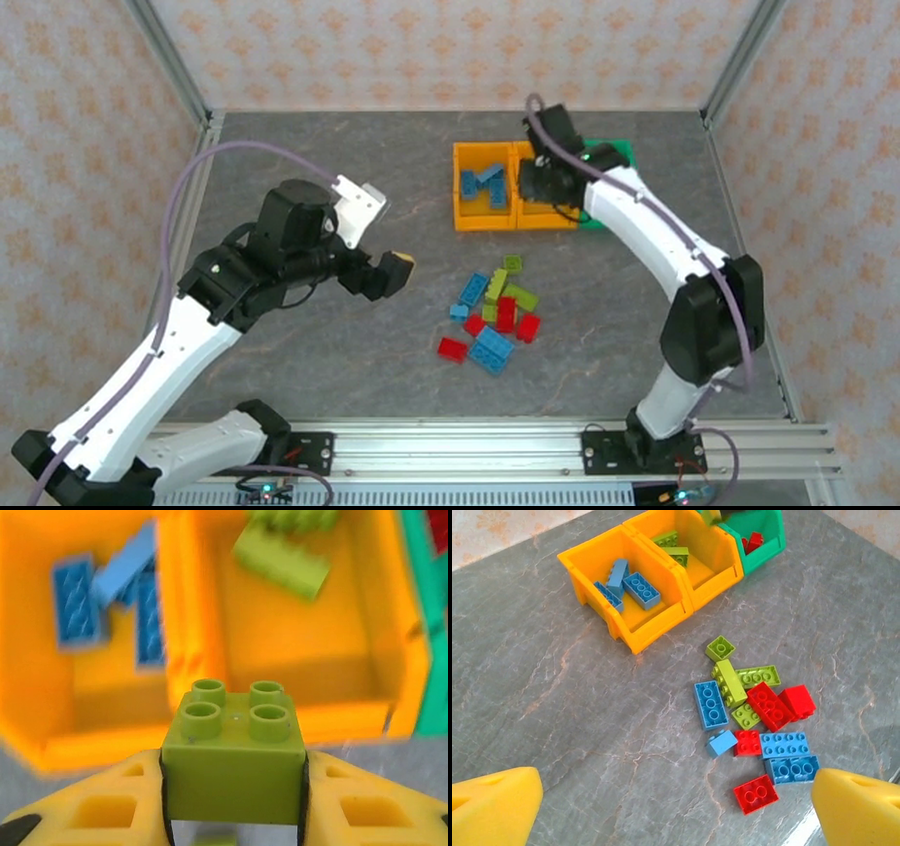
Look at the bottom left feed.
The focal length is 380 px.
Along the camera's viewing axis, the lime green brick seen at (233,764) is 8.3 centimetres out.
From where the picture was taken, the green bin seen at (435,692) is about 19.7 centimetres away.
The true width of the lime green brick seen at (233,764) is 3.1 centimetres.
